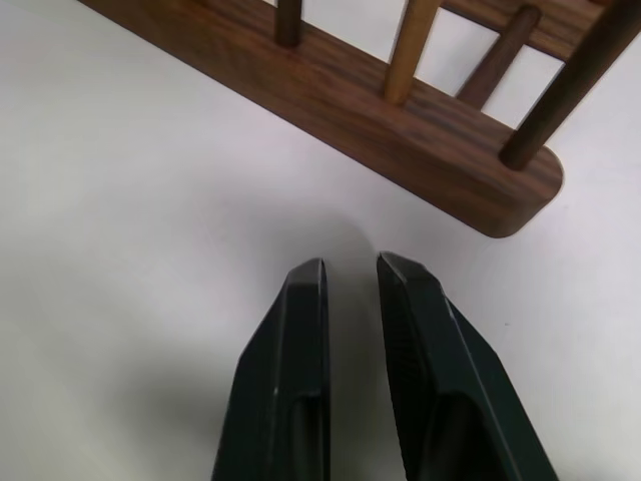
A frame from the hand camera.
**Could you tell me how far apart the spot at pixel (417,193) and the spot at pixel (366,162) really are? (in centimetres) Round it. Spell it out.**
Two centimetres

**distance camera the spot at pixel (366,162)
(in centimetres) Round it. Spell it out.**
Twelve centimetres

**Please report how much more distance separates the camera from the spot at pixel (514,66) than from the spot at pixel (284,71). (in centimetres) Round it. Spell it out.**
Three centimetres

